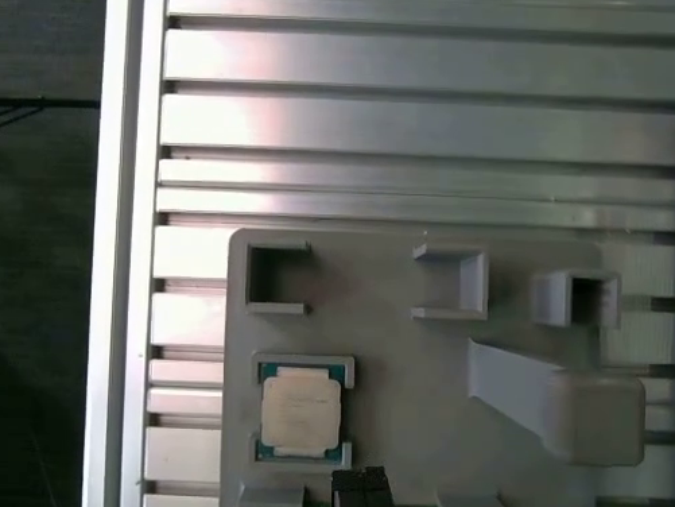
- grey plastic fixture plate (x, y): 399,360
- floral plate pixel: not in this picture
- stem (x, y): no stem in view
